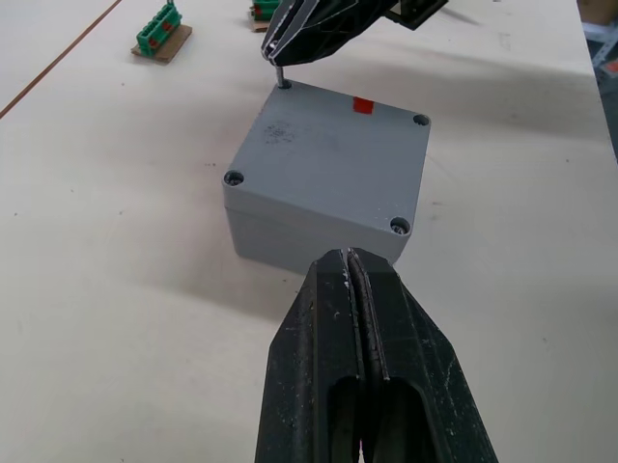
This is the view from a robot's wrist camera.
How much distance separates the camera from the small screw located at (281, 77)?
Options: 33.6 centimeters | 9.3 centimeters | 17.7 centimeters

17.7 centimeters

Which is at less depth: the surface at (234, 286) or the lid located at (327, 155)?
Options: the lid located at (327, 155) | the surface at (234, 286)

the lid located at (327, 155)

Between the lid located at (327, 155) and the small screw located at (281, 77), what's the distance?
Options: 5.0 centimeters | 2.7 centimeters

5.0 centimeters

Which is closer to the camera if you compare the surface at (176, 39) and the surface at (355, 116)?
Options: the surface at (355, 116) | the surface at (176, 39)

the surface at (355, 116)

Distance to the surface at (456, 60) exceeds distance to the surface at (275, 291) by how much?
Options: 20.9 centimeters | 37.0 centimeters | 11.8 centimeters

11.8 centimeters

